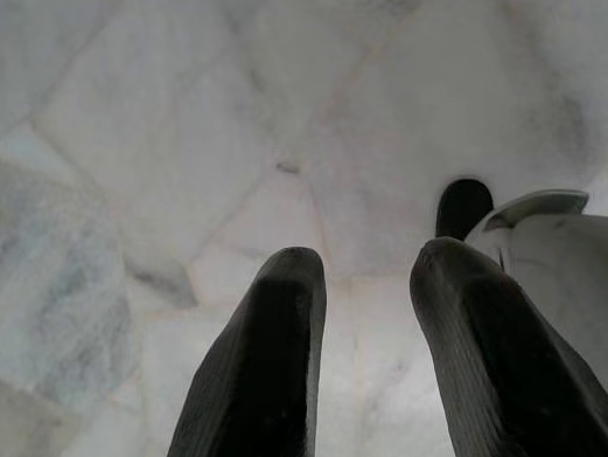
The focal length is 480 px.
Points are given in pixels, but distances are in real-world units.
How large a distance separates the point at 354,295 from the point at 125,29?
0.49m

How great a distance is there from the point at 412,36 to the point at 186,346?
52.9 centimetres

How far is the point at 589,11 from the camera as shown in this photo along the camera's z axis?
0.56 m

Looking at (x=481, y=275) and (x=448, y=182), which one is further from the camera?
(x=448, y=182)

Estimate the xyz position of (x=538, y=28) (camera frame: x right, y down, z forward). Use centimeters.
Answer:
(29.5, -25.1, 57.4)

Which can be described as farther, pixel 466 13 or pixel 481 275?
pixel 466 13

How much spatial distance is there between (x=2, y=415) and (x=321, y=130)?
0.67 meters

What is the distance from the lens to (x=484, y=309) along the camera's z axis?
0.219 ft

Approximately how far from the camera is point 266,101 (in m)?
0.65

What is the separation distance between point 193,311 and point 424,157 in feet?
1.27

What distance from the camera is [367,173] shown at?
62.4cm

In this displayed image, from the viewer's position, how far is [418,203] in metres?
0.61

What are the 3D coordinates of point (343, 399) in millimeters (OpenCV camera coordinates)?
(56, 237, 654)

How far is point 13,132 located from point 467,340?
2.712ft

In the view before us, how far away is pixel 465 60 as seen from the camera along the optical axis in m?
0.59

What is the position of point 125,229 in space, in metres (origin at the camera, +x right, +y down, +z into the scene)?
(-0.257, 0.002, 0.705)

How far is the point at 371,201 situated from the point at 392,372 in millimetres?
233

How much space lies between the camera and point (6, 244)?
751mm

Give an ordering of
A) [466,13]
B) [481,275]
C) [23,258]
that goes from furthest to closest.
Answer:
[23,258] → [466,13] → [481,275]

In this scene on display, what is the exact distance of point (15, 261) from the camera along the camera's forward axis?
29.53 inches

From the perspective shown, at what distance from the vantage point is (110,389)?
0.73 m

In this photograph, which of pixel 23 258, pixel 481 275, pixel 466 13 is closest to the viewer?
pixel 481 275
